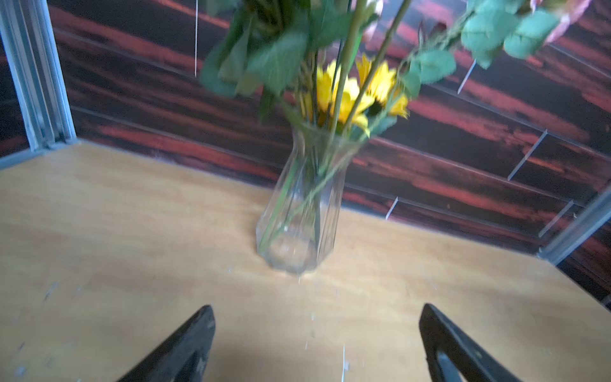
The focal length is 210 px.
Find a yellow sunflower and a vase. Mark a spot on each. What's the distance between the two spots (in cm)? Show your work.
Yellow sunflower: at (382, 82), depth ≈ 21.6 cm
Vase: at (310, 187), depth ≈ 23.4 cm
Offset across the image ≈ 12.3 cm
Depth offset = 23.4 − 21.6 = 1.8 cm
Distance = √(offset across the image² + depth offset²) = √(12.3² + 1.8²) = 12.4 cm
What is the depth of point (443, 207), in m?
0.518
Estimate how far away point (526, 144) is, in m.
0.450
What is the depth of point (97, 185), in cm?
30.5
